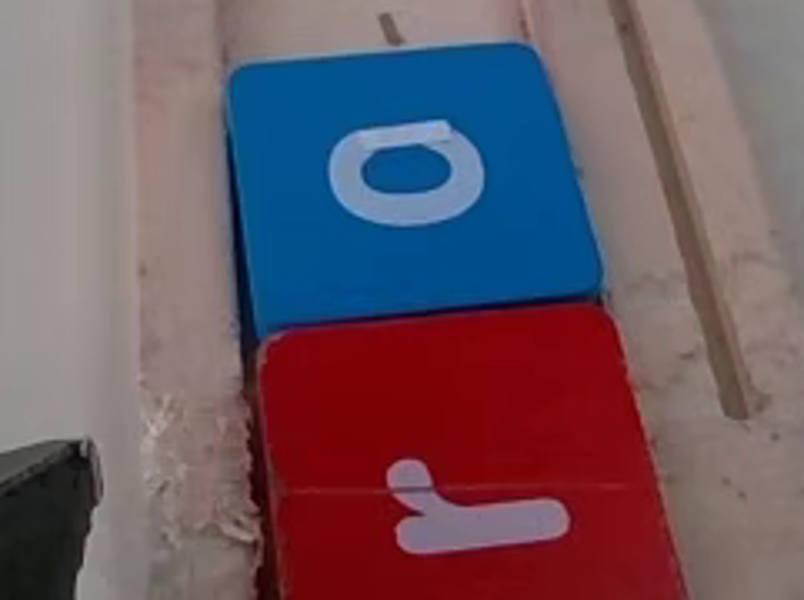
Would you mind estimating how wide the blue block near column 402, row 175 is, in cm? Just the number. 2.9
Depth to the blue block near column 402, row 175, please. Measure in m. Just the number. 0.115
